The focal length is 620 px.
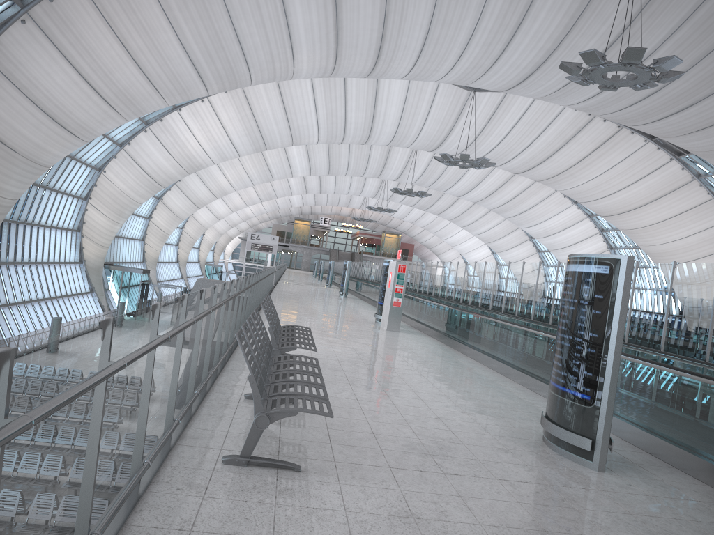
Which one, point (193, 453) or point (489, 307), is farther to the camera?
point (489, 307)

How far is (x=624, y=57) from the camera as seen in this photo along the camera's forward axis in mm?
19454

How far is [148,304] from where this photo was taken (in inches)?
1951

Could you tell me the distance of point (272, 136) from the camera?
148ft

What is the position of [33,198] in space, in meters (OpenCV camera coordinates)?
(-17.92, -3.81, 34.29)

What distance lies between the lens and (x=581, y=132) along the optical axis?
42758 millimetres

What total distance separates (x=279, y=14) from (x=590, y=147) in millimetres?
27447

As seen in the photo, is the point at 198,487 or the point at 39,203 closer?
the point at 198,487

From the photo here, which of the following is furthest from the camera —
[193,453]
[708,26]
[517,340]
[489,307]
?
[708,26]

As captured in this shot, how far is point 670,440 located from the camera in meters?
6.11

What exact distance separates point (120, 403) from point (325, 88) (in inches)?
1561

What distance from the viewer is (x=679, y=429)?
6028 mm

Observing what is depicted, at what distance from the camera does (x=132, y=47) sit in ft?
80.3

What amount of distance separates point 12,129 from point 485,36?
66.1ft

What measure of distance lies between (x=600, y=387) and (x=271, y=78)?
91.3ft

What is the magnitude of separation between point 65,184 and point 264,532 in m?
39.4

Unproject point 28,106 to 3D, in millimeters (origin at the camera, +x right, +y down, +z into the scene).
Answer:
(-13151, -6471, 24788)

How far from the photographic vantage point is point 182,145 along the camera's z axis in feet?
141

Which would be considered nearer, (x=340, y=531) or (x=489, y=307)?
(x=340, y=531)

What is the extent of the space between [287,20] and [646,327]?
67.4ft

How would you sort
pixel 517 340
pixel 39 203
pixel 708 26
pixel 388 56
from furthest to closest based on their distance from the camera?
pixel 39 203 → pixel 388 56 → pixel 708 26 → pixel 517 340

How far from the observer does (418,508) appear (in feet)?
12.7

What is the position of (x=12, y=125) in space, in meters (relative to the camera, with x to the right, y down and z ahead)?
(-13.98, -5.75, 25.08)
